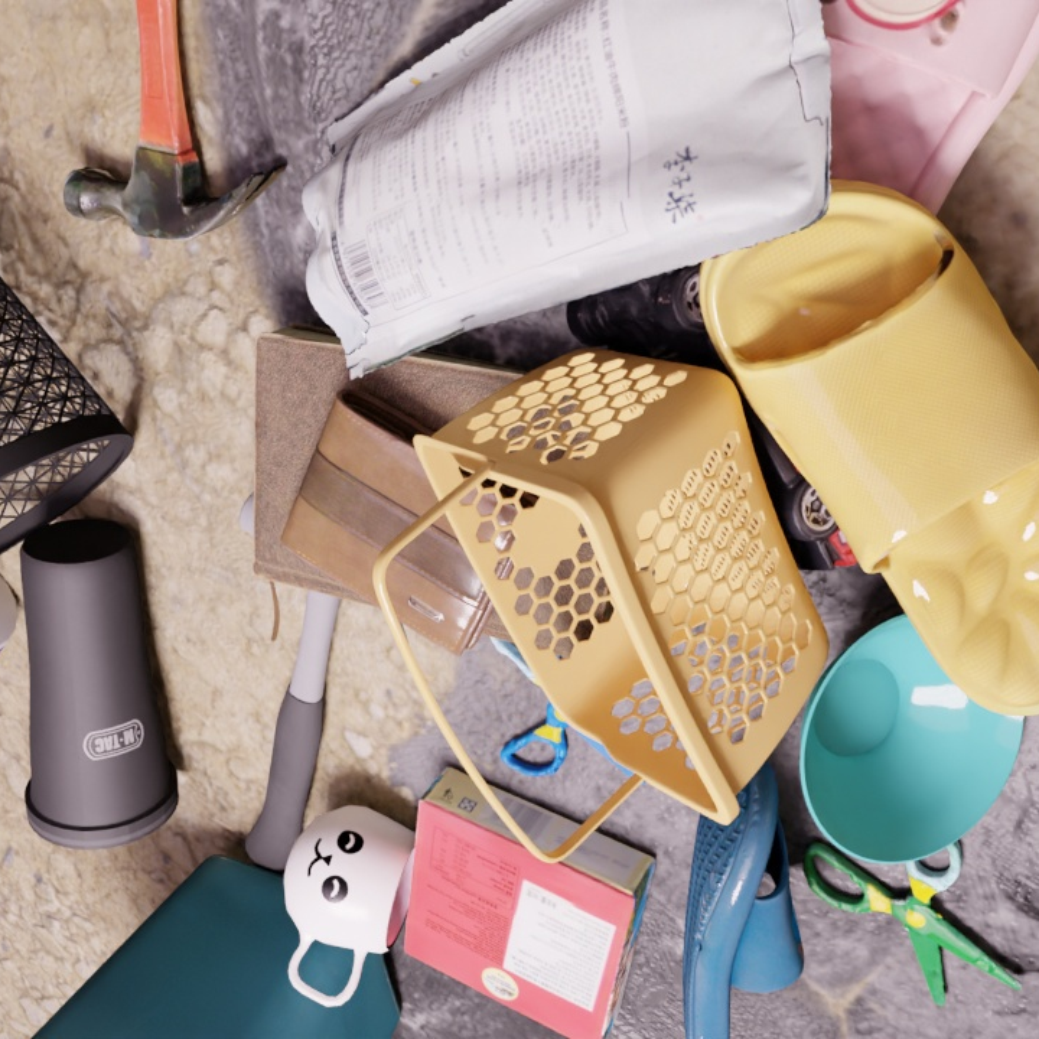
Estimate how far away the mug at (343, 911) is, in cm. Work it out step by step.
Edges: (352, 804), (337, 1008)
Actual size ≈ 13.1 cm
Apparent size = √((352 − 337)² + (1008 − 804)²) = 205 px
Focal length ≈ 1320 px
Depth = focal length × actual size / apparent size = 1320 × 13.1 / 205 = 84.4 cm
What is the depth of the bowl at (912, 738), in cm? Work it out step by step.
Edges: (961, 689), (827, 840)
Actual size ≈ 9.5 cm
Apparent size = √((961 − 827)² + (840 − 689)²) = 202 px
Depth = focal length × actual size / apparent size = 1320 × 9.5 / 202 = 62.1 cm
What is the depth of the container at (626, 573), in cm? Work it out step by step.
Edges: (555, 360), (727, 825)
Actual size ≈ 21.2 cm
Apparent size = √((727 − 555)² + (825 − 360)²) = 496 px
Depth = focal length × actual size / apparent size = 1320 × 21.2 / 496 = 56.4 cm
